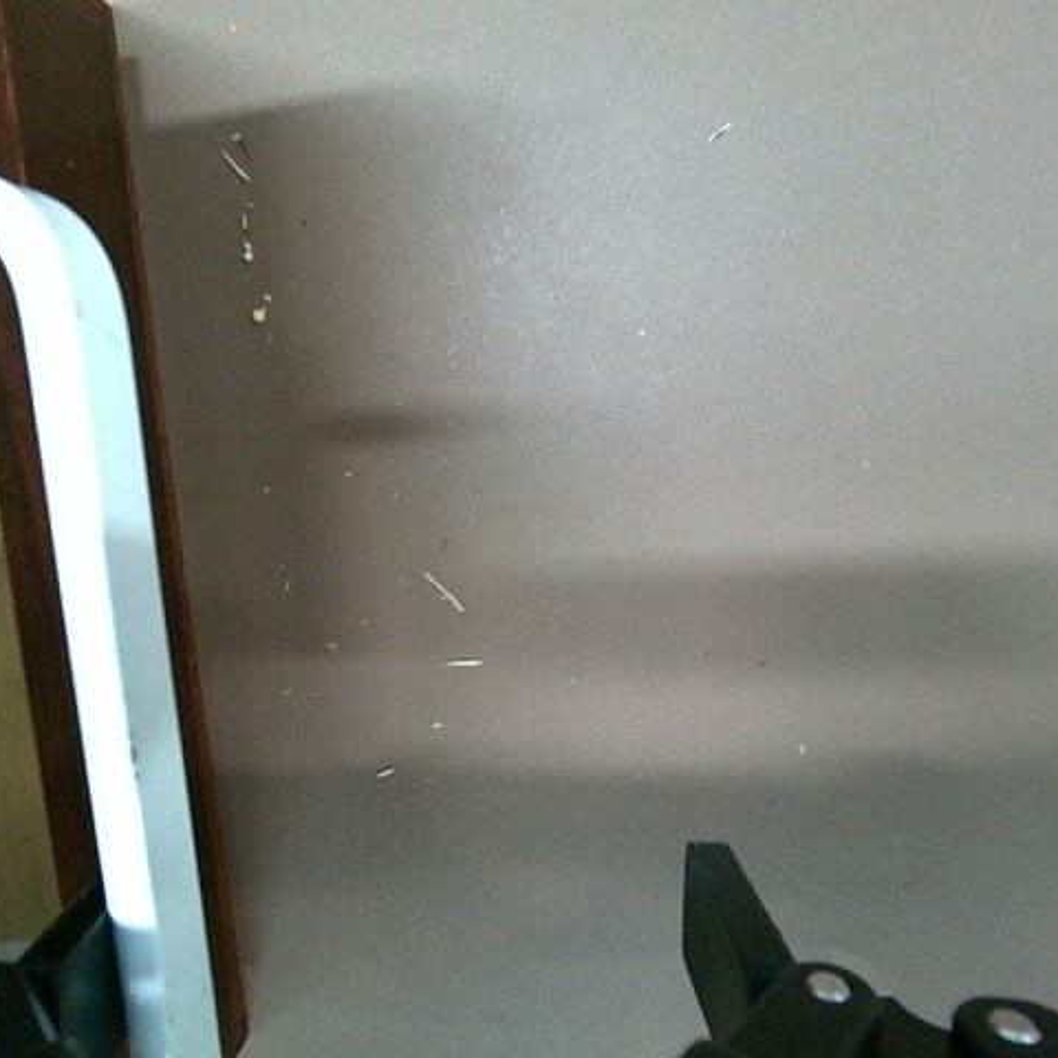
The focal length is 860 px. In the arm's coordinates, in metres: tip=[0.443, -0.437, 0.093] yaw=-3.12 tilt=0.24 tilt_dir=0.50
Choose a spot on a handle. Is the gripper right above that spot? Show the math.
Handle: at (87, 554)
Where the gripper would land: (526, 675)
Gap right in the image: about -0.035 m
Gap up in the image: about 0.069 m
Image right, in the arm's axes = (cos(yaw), sin(yaw)) = (cos(-3.12), sin(-3.12)) = (-1.000, -0.022)
Image up, in the arm's axes = (-sin(yaw), cos(yaw)) = (0.022, -1.000)
Move = gap right * image right + gap up * image up = -0.035 * (-1.000, -0.022) + 0.069 * (0.022, -1.000) = (0.037, -0.068) m
New position = tip + move = (0.443, -0.437) + (0.037, -0.068) = (0.480, -0.505) m
Distance to move = sqrt(0.037^2 + (-0.068)^2) = 0.077 m
Lined up (within 0.02 m)? 0.077 >= 0.02, so no
